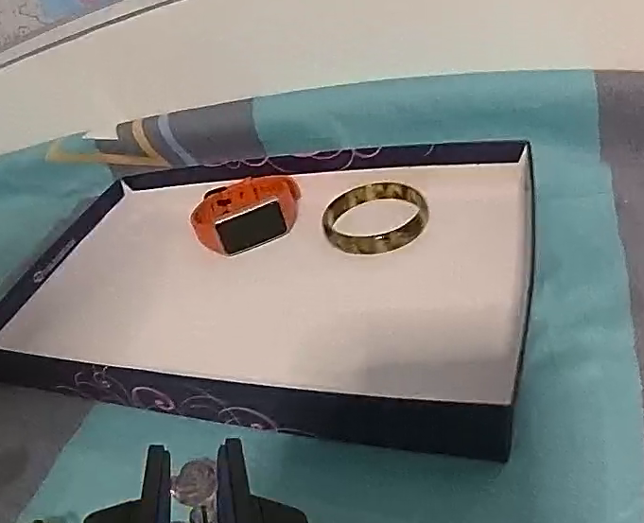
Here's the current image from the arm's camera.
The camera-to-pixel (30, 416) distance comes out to 27 centimeters.
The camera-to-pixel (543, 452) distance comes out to 19 centimeters.
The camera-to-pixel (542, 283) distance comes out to 26 centimeters.
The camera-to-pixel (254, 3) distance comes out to 40 centimeters.
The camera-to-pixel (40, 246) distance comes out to 44 centimeters.
